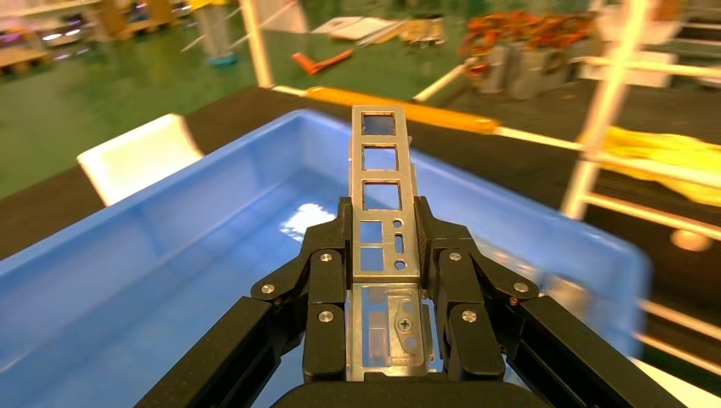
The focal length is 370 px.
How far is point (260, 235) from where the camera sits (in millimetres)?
358

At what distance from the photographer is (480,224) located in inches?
14.15

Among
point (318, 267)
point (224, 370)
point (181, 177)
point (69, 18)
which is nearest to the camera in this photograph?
point (224, 370)

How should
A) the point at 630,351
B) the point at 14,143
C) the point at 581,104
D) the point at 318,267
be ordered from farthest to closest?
the point at 14,143 > the point at 581,104 > the point at 630,351 > the point at 318,267

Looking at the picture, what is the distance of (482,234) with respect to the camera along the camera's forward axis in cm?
36.2

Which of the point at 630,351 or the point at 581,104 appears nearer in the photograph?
the point at 630,351

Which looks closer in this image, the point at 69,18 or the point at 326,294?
the point at 326,294

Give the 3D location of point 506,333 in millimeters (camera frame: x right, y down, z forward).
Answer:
(42, 37, 108)

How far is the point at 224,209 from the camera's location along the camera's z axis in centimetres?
36.8

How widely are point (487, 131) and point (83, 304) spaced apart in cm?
51.9

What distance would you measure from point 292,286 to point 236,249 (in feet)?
0.831

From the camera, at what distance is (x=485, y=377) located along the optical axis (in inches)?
3.13

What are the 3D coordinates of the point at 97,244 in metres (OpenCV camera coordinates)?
(-0.201, 0.027, 0.279)

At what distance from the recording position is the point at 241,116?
24.22 inches

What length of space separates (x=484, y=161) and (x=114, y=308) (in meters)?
0.432

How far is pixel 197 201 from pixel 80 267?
0.101 meters

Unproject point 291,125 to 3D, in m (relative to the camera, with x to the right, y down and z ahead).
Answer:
(-0.076, -0.090, 0.399)

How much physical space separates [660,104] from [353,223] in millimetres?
1323

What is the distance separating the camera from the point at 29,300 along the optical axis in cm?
25.8

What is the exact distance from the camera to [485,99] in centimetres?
115.0

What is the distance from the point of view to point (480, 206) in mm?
348

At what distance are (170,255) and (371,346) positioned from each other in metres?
0.273

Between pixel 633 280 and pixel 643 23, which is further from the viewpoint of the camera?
pixel 643 23
